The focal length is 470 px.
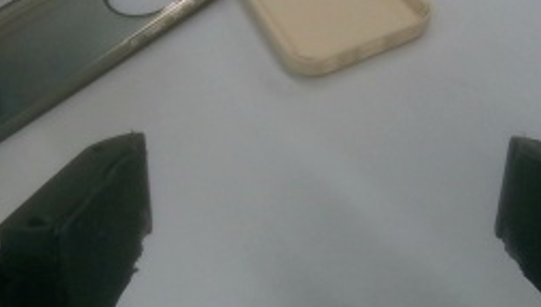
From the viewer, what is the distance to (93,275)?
0.241 ft

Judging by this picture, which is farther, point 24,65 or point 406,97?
point 24,65

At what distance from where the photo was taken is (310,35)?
23.8 centimetres

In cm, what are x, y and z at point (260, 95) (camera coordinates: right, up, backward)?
(-0.4, 2.8, -22.3)

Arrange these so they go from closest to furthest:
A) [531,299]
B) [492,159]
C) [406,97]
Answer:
[531,299], [492,159], [406,97]

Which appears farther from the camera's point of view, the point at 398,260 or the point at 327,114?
the point at 327,114

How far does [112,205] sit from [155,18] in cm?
19.8

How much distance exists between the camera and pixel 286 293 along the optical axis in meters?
0.18

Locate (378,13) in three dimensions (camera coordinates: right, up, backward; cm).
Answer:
(5.7, 7.4, -24.1)

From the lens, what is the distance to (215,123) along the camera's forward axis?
0.22 m

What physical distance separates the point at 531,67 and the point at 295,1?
0.406 feet

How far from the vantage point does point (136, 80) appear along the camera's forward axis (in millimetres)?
235

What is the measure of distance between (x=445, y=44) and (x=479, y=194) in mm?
82

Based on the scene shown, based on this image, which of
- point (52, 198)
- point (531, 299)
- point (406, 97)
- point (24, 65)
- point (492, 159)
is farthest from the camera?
point (24, 65)

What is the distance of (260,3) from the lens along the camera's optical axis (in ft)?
0.83

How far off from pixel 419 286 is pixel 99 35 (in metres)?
0.20

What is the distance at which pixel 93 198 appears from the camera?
0.242 feet

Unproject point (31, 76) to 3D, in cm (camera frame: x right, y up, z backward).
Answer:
(-12.4, 4.0, -24.1)

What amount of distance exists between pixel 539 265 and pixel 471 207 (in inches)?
4.14

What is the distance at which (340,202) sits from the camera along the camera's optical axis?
0.19m

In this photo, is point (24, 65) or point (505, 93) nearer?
point (505, 93)

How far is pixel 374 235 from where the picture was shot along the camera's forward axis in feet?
0.60

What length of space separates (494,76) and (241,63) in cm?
12.2
